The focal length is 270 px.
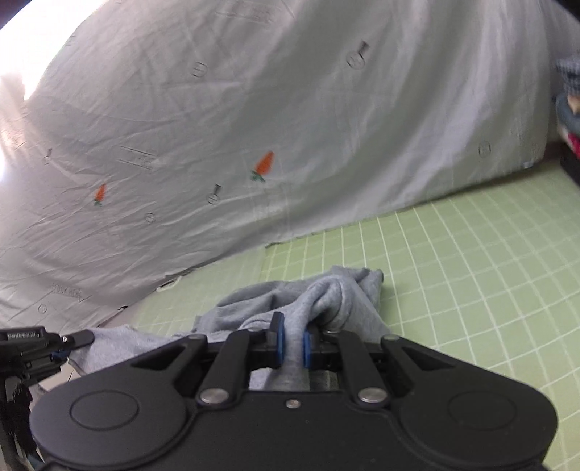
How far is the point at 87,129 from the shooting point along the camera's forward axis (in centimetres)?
46.9

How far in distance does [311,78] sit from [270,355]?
0.458 meters

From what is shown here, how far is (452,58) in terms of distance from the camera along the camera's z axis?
0.318 m

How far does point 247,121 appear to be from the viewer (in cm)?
46.3

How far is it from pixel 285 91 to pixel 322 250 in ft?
1.008

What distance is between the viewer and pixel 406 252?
0.417 meters

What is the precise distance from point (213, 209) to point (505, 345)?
0.599 meters

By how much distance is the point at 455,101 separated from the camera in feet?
1.193

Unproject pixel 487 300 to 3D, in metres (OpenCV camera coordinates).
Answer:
(0.246, 0.063, 0.282)

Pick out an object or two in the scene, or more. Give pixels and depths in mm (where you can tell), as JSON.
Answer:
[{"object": "bed", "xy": [471, 254], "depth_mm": 347}, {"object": "hoodie", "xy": [348, 294]}]

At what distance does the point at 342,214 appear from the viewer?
550 millimetres

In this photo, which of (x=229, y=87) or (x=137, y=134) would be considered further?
(x=137, y=134)

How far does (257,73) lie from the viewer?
1.307 feet

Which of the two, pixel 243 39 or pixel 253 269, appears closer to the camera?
pixel 243 39

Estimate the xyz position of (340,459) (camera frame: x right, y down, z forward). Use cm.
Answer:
(0.8, 3.7, 3.8)

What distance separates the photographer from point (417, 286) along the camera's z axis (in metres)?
0.357

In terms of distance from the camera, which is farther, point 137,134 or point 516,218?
point 137,134

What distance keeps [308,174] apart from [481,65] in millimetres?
405
